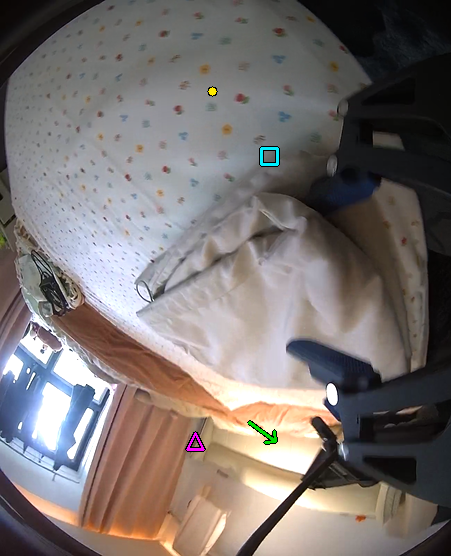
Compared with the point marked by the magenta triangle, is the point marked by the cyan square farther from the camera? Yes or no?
no
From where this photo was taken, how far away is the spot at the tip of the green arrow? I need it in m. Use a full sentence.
The range from the camera to the spot at the tip of the green arrow is 1.12 m.
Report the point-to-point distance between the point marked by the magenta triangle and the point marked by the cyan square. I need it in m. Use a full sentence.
The point marked by the cyan square lies at a distance from the point marked by the magenta triangle of about 2.04 m.
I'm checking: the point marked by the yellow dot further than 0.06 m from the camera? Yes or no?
yes
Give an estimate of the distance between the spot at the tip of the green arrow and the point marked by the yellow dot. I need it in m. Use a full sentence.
The distance separating the spot at the tip of the green arrow and the point marked by the yellow dot is roughly 1.57 m.
